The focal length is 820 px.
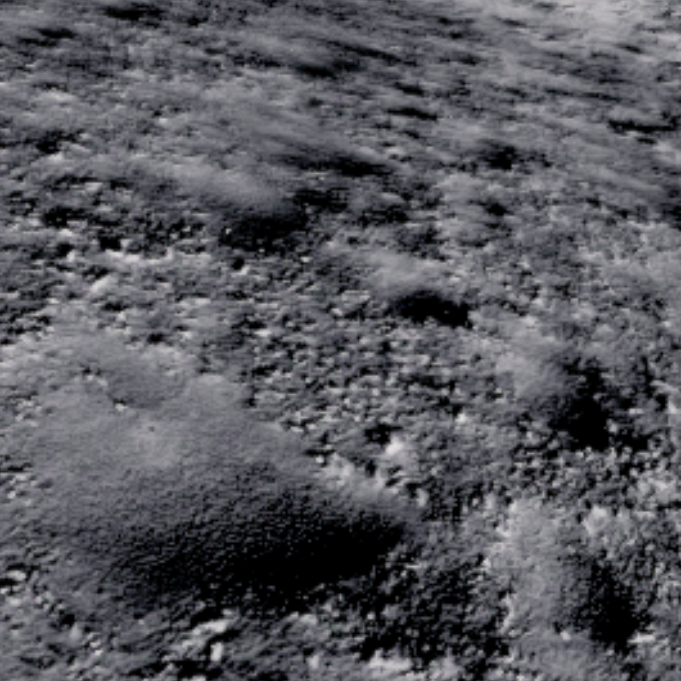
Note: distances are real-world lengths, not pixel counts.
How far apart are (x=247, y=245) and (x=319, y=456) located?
5.53 ft

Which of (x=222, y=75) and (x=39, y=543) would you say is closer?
(x=39, y=543)

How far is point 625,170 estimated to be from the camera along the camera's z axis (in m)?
10.1

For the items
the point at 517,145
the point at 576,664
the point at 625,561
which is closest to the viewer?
the point at 576,664

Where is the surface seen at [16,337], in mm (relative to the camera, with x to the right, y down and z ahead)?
(-1410, -13, 3509)

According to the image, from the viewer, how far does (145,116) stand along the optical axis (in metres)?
5.93

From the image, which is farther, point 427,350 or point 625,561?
point 427,350

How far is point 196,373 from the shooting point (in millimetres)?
3851

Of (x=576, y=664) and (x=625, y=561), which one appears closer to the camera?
(x=576, y=664)

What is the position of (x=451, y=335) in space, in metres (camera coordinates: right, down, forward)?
(0.64, -0.07, 5.15)

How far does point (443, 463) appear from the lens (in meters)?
4.12

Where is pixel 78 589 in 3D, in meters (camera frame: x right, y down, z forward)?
(-0.85, 0.77, 2.77)

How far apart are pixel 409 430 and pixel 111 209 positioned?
2077 millimetres

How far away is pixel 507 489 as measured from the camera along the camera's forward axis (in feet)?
13.7

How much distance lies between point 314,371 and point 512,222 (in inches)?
138

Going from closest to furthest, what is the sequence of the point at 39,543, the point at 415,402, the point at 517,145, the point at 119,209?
the point at 39,543 < the point at 415,402 < the point at 119,209 < the point at 517,145

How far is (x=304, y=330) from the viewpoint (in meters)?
4.52

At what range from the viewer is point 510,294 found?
5984 mm

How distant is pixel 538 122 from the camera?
10447mm

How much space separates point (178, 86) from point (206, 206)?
6.88ft

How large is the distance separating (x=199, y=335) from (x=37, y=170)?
5.20ft

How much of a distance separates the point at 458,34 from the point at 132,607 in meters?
12.3

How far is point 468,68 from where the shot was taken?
11527mm
